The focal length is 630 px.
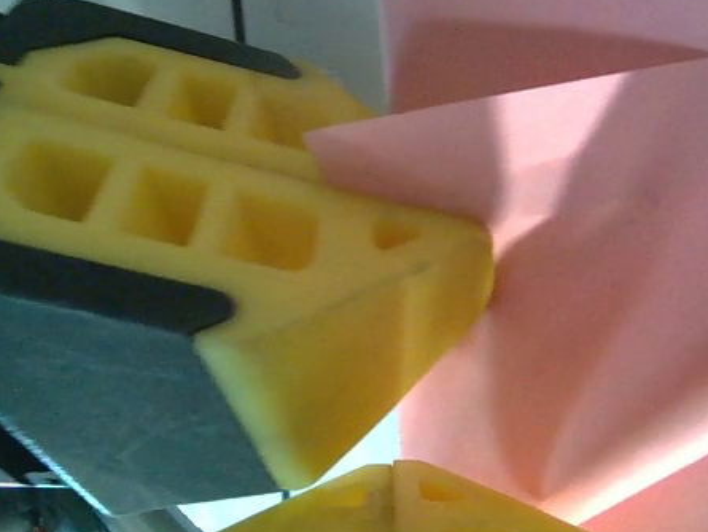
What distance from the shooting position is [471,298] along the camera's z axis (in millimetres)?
84

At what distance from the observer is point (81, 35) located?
8.6cm

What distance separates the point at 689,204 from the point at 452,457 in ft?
0.19

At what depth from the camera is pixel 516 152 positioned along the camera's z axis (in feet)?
0.25

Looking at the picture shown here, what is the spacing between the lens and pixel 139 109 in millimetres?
79

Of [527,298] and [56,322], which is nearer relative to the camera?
[56,322]

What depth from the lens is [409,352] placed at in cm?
7.9

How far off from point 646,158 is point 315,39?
6.3 centimetres

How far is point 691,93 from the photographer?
0.07 m

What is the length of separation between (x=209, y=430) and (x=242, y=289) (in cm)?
1.8

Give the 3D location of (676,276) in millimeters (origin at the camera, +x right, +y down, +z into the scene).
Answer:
(37, 1, 70)

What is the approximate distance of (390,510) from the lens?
0.07m

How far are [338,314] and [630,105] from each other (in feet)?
0.13

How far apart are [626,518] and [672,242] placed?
40mm

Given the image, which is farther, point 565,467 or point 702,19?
point 565,467

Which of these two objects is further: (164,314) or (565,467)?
(565,467)

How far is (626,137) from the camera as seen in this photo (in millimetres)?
70

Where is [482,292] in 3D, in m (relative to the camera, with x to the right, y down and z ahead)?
(0.018, 0.004, 0.086)

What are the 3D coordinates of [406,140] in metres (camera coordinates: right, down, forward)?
(0.006, -0.015, 0.077)

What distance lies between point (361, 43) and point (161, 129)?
1.55 inches

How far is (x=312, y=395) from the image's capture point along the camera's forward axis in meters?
0.07
